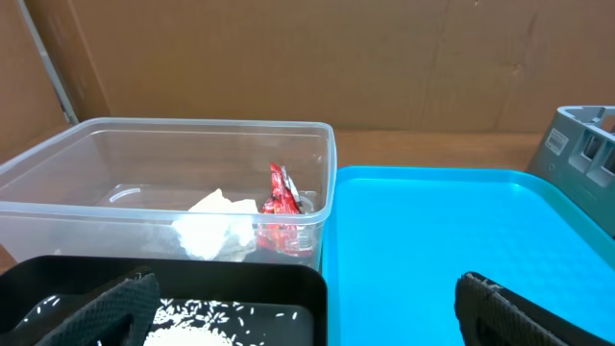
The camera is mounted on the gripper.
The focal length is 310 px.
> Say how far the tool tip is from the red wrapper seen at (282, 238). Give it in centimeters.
15.5 cm
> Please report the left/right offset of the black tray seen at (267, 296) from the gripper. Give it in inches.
1.4 in left
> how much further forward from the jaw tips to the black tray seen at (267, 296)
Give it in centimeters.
12.8 cm
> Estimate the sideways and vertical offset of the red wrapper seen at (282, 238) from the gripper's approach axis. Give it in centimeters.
2.0 cm left and 8.3 cm down
